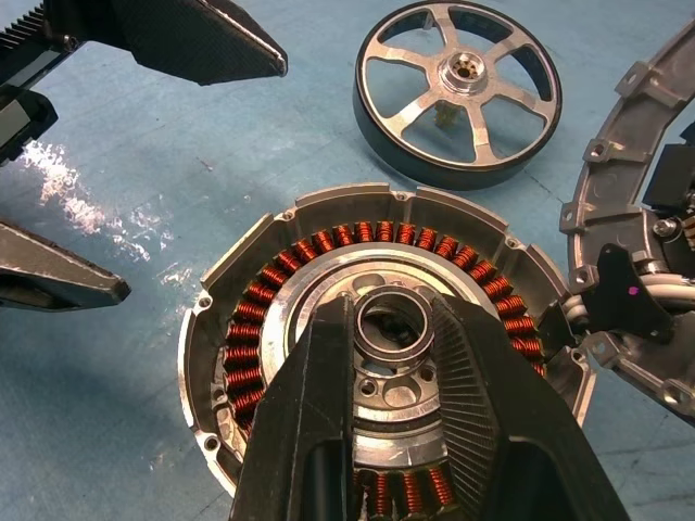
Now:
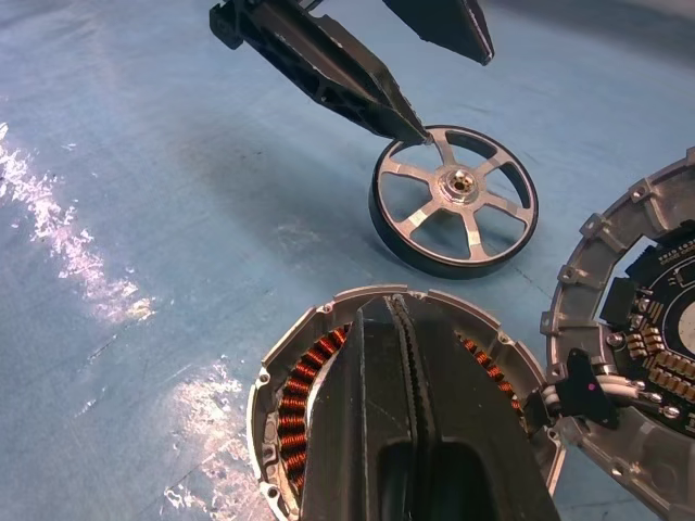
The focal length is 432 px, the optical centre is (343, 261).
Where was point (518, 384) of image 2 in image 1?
[531, 298]
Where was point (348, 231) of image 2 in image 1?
[328, 137]
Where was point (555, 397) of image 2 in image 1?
[581, 310]
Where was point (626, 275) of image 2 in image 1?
[681, 140]
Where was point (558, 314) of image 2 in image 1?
[584, 204]
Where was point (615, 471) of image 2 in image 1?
[668, 398]
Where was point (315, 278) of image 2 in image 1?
[287, 189]
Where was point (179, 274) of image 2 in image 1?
[128, 189]
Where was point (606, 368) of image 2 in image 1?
[652, 266]
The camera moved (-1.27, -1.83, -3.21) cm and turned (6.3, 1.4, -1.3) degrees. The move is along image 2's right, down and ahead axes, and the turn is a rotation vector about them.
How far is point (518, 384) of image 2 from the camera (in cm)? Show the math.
Match in image 1: (531, 298)
Lens distortion: small
With the camera's turn undone = (531, 298) rotated by (-6.3, -1.4, 1.3) degrees = (520, 350)
Parallax in y = 350 - 384 = -34 px
Pixels from centre = 350 - 261 = 89 px
Depth = (focal length · move down - pixels from centre · move ahead) / parallax = (432 · (-1.83) - 89 · (-3.21)) / (-34) = (-790.56 - (-285.69)) / (-34) = -504.87 / (-34) = 14.8 cm
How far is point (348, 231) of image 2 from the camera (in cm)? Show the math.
Match in image 1: (328, 137)
Lens distortion: small
With the camera's turn undone = (328, 137) rotated by (-6.3, -1.4, 1.3) degrees = (320, 187)
Parallax in y = 187 - 231 = -44 px
Pixels from centre = 187 - 261 = -74 px
Depth = (focal length · move down - pixels from centre · move ahead) / parallax = (432 · (-1.83) - (-74) · (-3.21)) / (-44) = (-790.56 - 237.54) / (-44) = -1028.1 / (-44) = 23.4 cm
